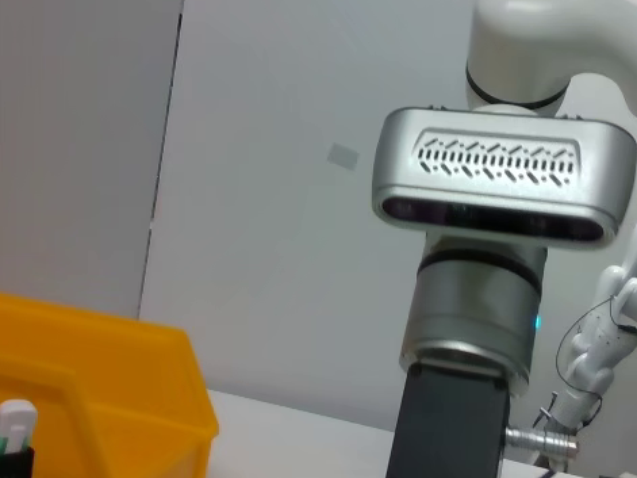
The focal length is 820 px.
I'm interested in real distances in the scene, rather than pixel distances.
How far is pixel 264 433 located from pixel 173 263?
0.225 meters

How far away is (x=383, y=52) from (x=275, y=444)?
0.393m

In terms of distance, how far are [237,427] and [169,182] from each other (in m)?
0.272

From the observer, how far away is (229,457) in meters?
0.679

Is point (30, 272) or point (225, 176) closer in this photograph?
point (30, 272)

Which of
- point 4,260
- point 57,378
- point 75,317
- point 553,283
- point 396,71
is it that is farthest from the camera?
point 553,283

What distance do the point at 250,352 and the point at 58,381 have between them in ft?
1.450

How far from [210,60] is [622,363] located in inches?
75.71

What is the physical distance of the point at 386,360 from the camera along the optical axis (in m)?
0.840

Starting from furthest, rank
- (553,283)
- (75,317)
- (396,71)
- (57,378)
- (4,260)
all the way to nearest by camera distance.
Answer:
(553,283) → (396,71) → (4,260) → (75,317) → (57,378)

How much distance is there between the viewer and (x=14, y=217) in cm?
66.3

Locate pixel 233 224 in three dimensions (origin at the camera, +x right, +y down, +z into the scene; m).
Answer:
(-0.089, -0.016, 0.863)

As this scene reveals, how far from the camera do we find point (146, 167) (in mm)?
863

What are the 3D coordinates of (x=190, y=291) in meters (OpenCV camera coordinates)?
(-0.136, 0.056, 0.876)

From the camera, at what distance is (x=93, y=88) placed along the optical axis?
0.738 meters

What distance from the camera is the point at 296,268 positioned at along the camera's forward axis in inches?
33.57

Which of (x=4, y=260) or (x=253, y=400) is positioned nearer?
(x=4, y=260)

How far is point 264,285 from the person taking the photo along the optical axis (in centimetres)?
86.0

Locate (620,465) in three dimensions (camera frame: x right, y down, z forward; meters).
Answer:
(0.872, 0.653, 2.421)

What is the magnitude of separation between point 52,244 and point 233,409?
235 millimetres

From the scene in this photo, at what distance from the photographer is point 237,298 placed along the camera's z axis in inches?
34.10

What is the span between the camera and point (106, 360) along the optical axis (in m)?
0.563

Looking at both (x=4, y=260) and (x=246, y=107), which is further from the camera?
(x=246, y=107)
